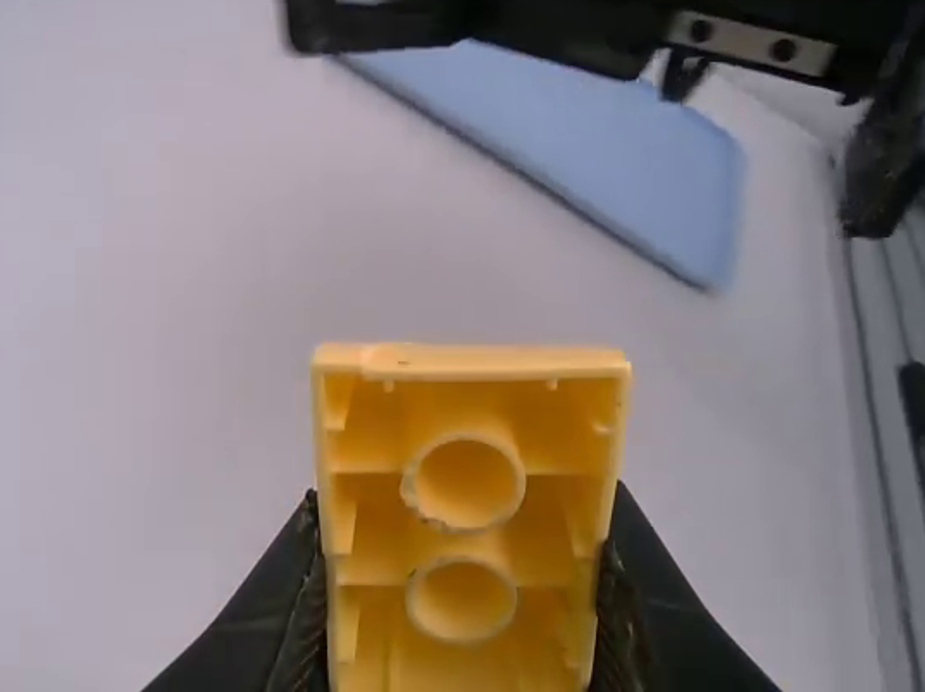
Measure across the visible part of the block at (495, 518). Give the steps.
True span ≈ 3.1 cm
Edge pixels: (321, 518), (608, 518)
Apparent span = 608 - 321 = 287 px
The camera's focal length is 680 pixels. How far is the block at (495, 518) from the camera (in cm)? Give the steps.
Distance from the camera = focal length * true span / apparent span = 680 * 3.1 / 287 = 7.3 cm
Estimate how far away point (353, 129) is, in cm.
46.6
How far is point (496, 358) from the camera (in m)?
0.069
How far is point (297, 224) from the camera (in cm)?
38.7
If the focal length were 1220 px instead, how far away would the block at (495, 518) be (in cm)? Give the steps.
Distance from the camera = focal length * true span / apparent span = 1220 * 3.1 / 287 = 13.2 cm
